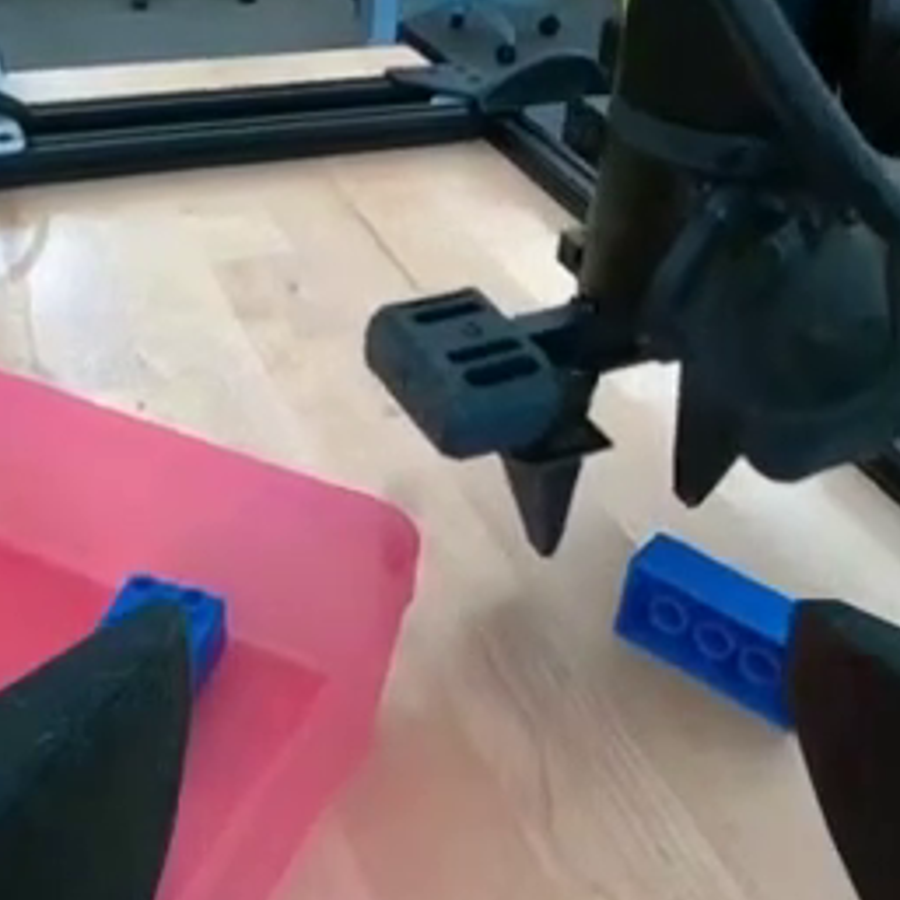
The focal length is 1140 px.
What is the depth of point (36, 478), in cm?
36.7
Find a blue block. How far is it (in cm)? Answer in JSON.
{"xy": [705, 618], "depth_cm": 34.5}
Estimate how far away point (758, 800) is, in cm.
32.2
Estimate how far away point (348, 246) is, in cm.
58.0
